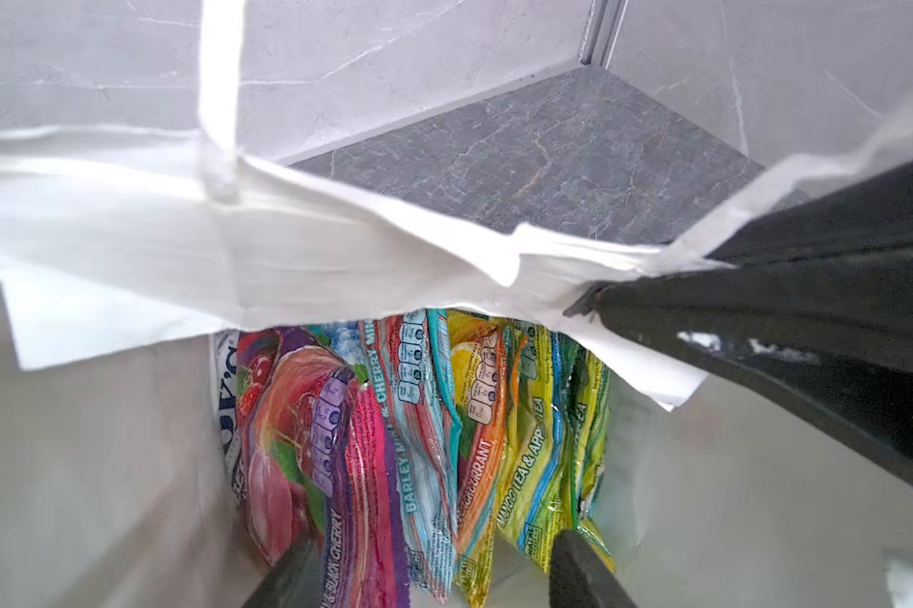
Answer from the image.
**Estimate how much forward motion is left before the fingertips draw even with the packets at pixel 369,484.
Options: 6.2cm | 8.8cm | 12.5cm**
6.2cm

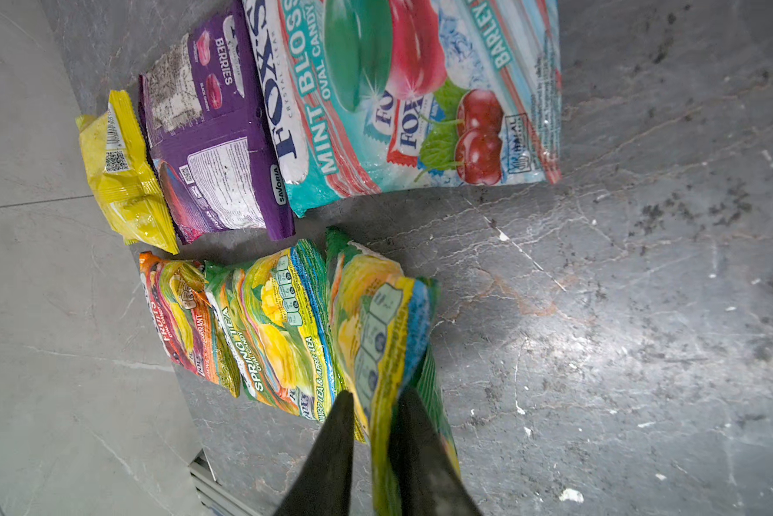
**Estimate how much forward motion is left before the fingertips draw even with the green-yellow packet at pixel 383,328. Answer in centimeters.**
1.1cm

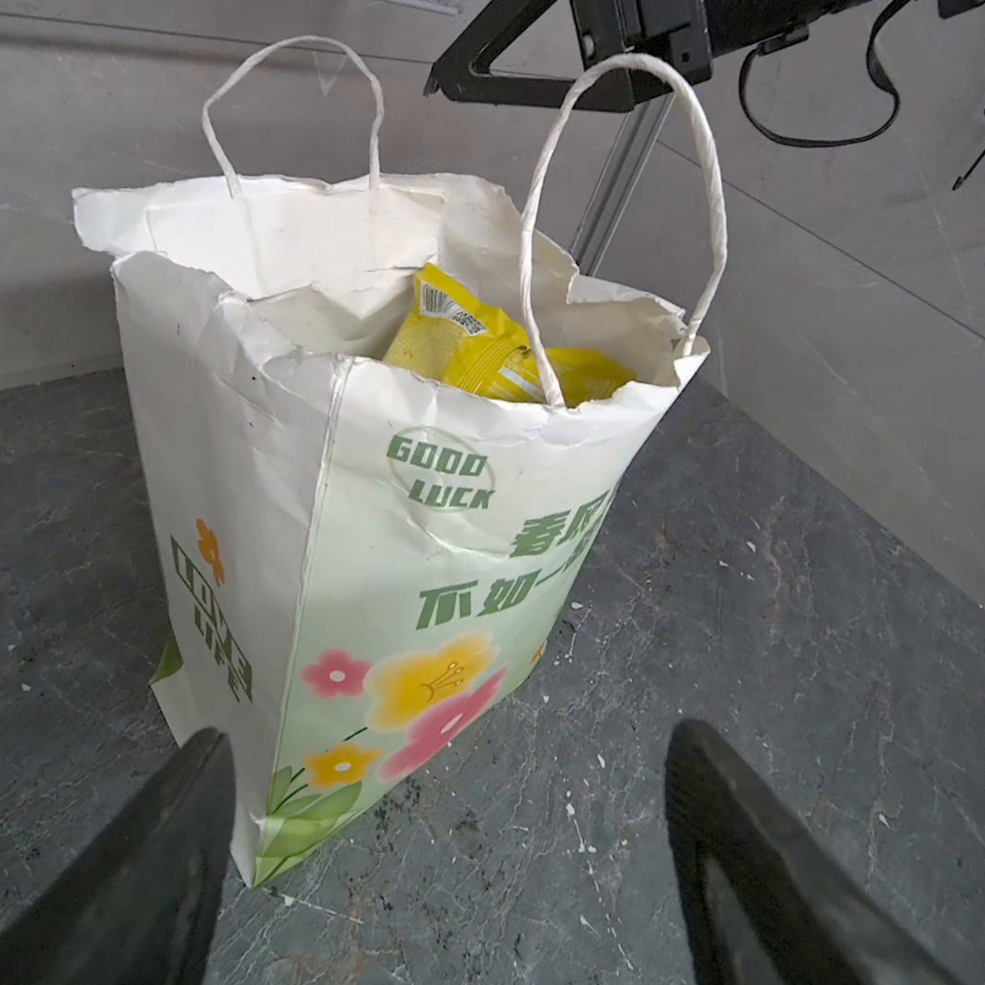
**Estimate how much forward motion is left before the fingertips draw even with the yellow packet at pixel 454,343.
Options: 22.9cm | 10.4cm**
22.9cm

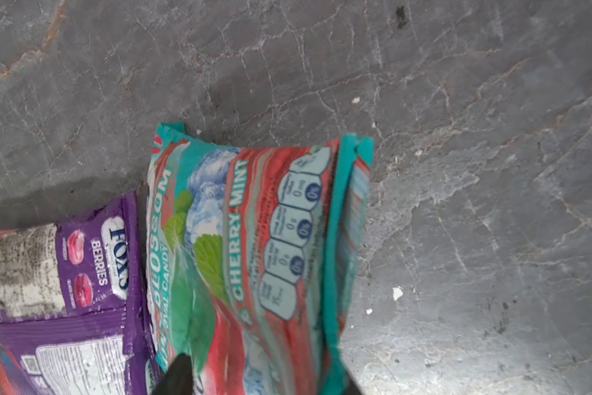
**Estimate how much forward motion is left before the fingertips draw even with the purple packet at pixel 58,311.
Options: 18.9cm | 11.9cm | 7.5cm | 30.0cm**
7.5cm

